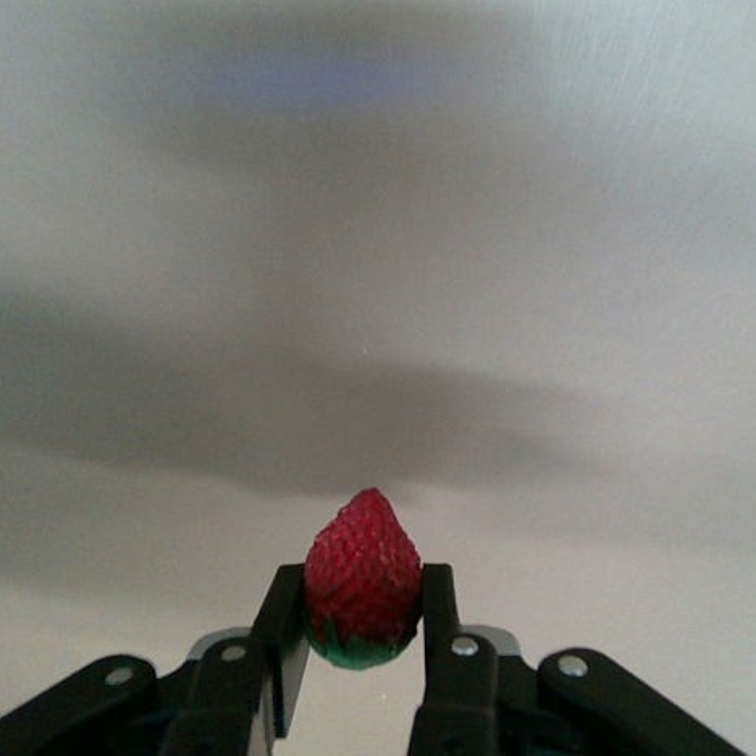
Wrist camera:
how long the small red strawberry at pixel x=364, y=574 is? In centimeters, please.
Best guess, 3.9cm.
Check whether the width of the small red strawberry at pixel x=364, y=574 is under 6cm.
Yes
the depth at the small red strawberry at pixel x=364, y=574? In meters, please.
Approximately 0.135m.
